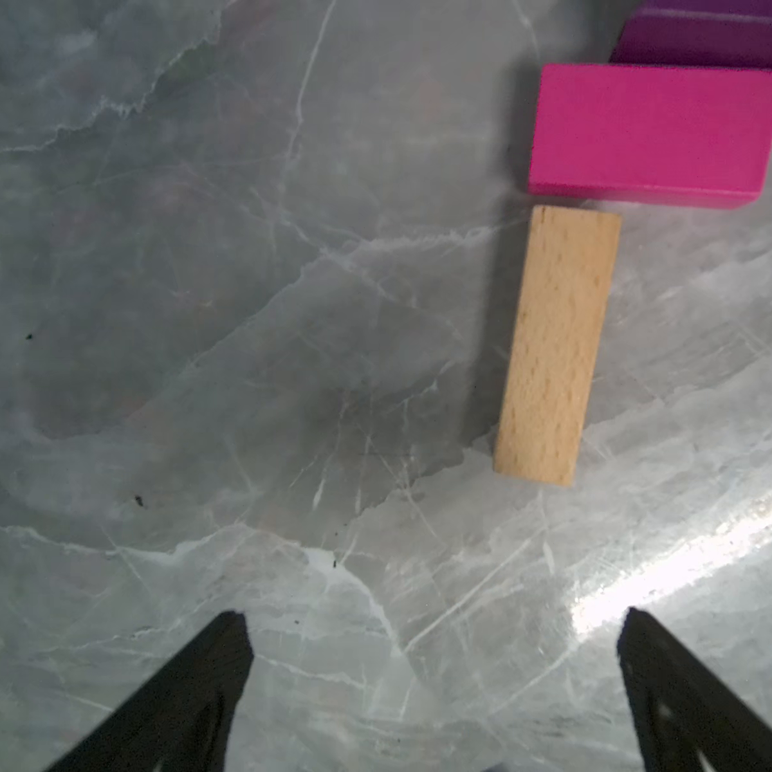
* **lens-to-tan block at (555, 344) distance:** 0.128 meters
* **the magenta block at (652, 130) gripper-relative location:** 0.055 meters to the right, 0.094 meters up, 0.070 meters forward
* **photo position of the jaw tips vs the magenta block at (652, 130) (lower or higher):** lower
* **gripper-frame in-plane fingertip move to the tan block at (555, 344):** 0.032 meters to the right, 0.041 meters up
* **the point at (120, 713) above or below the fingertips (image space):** below
